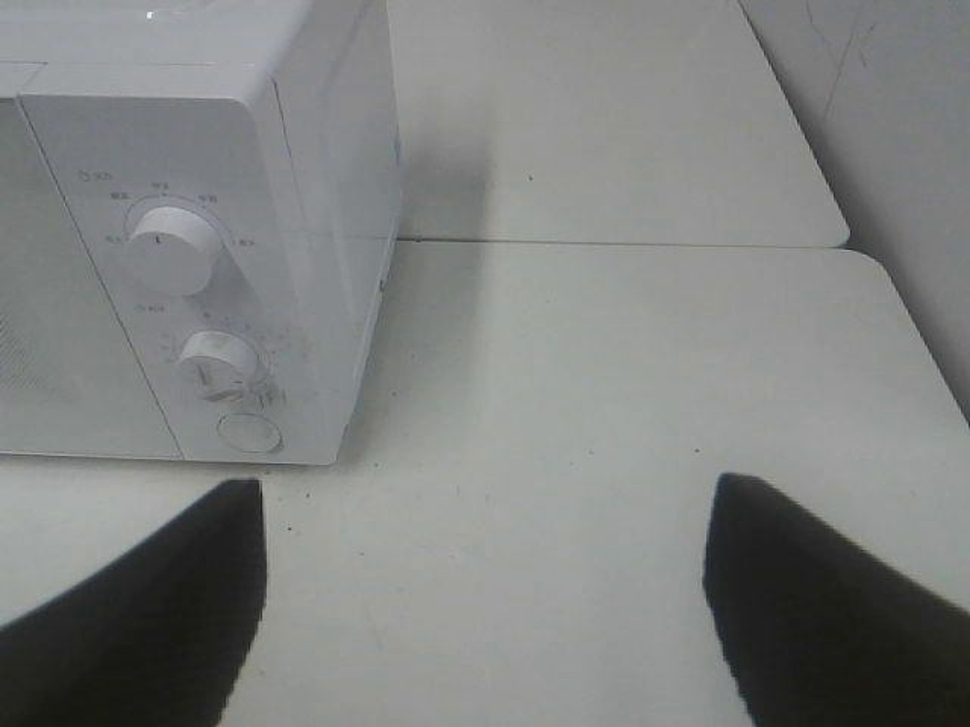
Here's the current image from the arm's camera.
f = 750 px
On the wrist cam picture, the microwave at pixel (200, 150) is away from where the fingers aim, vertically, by 3.2 centimeters up.
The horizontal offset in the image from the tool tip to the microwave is 11.1 centimeters to the left.
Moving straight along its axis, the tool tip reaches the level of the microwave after 21.6 centimeters.
